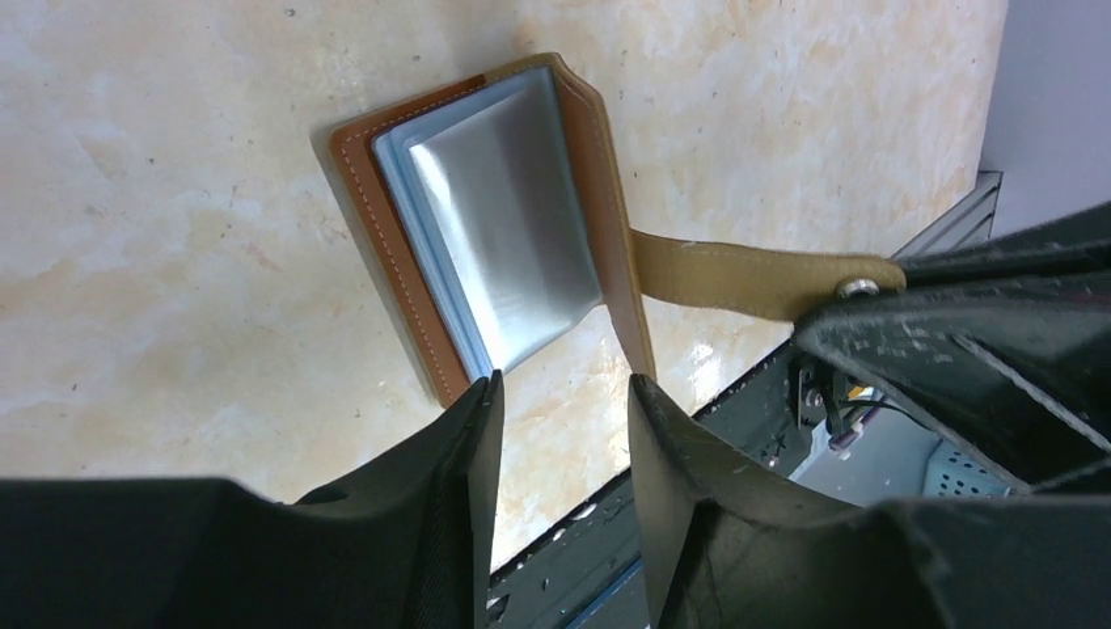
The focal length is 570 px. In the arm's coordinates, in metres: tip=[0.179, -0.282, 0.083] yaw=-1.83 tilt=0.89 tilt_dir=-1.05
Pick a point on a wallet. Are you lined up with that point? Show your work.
Wallet: pixel (476, 164)
Where the gripper would land if lowered vertically: (447, 332)
Offset right in the image ≈ 0.010 m
Offset up in the image ≈ 0.055 m
Image right, in the arm's axes = (cos(yaw), sin(yaw)) = (cos(-1.83), sin(-1.83)) = (-0.256, -0.967)
Image up, in the arm's axes = (-sin(yaw), cos(yaw)) = (0.967, -0.256)
Move = offset right · image right + offset up · image up = 0.010 · (-0.256, -0.967) + 0.055 · (0.967, -0.256) = (0.051, -0.024) m
Target = tip + move = (0.179, -0.282) + (0.051, -0.024) = (0.230, -0.306) m
Distance to move = √(0.051² + (-0.024)²) = 0.056 m
Lined up (within 0.02 m)? 0.056 ≥ 0.02, so no
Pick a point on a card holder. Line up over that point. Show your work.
Card holder: pixel (769, 285)
Where the gripper would land if lowered vertically: (447, 332)
Offset right in the image ≈ 0.044 m
Offset up in the image ≈ 0.027 m
Image right, in the arm's axes = (cos(yaw), sin(yaw)) = (cos(-1.83), sin(-1.83)) = (-0.256, -0.967)
Image up, in the arm's axes = (-sin(yaw), cos(yaw)) = (0.967, -0.256)
Move = offset right · image right + offset up · image up = 0.044 · (-0.256, -0.967) + 0.027 · (0.967, -0.256) = (0.015, -0.049) m
Target = tip + move = (0.179, -0.282) + (0.015, -0.049) = (0.194, -0.331) m
Distance to move = √(0.015² + (-0.049)²) = 0.051 m
Lined up before moving (within 0.02 m)? 0.051 ≥ 0.02, so no
